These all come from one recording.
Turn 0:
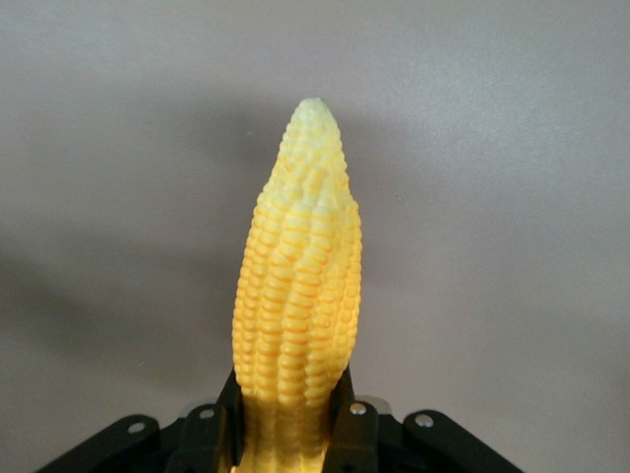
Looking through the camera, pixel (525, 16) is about 226 millimeters away.
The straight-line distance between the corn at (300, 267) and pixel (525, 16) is 217 millimeters.
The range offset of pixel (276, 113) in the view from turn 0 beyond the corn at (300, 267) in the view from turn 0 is 141 millimeters.
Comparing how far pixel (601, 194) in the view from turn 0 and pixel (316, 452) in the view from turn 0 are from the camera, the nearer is pixel (316, 452) in the view from turn 0.
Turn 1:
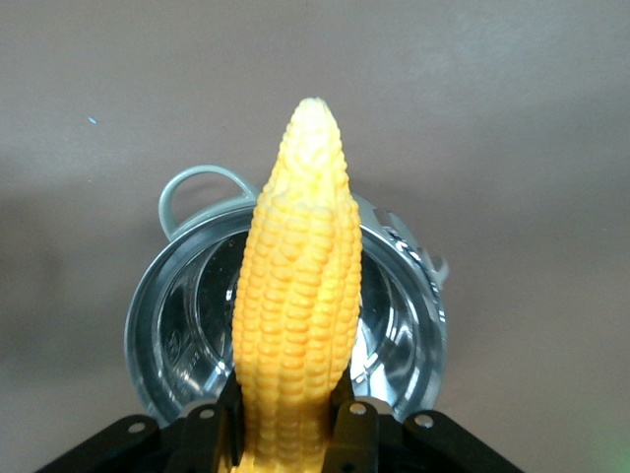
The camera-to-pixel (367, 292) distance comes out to 360 millimeters.
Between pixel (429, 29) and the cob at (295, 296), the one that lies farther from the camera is pixel (429, 29).
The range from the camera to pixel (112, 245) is 405 millimeters.
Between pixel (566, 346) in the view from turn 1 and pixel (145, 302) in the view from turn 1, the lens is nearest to pixel (145, 302) in the view from turn 1.
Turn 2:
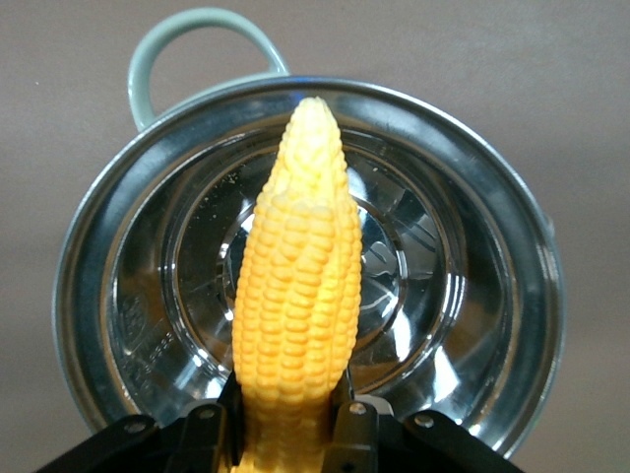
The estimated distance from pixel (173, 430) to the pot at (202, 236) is 145 millimeters.
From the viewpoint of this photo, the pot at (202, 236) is 242 millimeters away.
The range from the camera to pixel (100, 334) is 187 millimeters.
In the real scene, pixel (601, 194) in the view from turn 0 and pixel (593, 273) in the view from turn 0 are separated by 56 millimeters, point to point.
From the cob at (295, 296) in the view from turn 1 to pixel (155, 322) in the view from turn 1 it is 207 millimeters.
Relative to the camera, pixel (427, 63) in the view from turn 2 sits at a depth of 268 millimeters.
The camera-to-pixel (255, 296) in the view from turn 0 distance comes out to 132 millimeters.
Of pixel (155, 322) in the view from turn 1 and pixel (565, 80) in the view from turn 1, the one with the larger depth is pixel (565, 80) in the view from turn 1.
